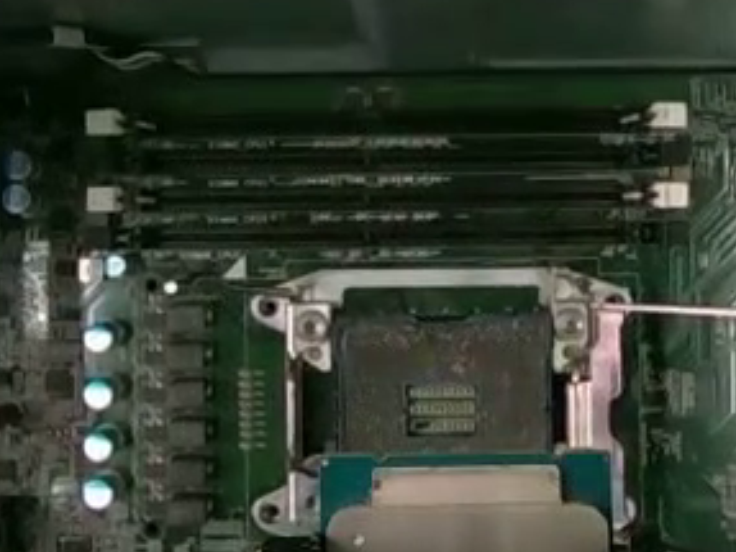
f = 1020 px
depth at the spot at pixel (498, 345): 10.9 inches
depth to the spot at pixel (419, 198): 10.9 inches
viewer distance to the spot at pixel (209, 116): 11.0 inches
